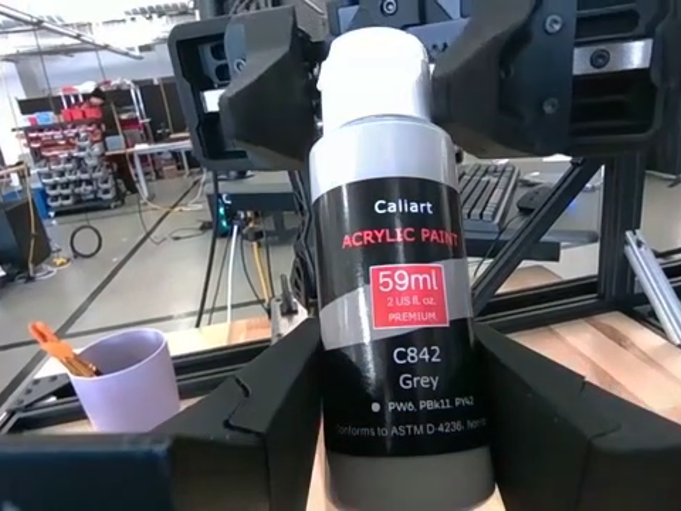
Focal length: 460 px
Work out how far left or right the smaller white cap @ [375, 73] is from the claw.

0.005 m left

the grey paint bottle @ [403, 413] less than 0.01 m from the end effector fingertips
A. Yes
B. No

B. No

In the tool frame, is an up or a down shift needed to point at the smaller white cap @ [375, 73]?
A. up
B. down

A. up

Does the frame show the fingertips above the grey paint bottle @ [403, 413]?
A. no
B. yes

B. yes

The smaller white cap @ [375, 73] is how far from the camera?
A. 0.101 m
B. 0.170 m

A. 0.101 m

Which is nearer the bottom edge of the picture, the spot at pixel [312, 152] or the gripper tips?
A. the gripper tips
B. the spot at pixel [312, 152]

A. the gripper tips

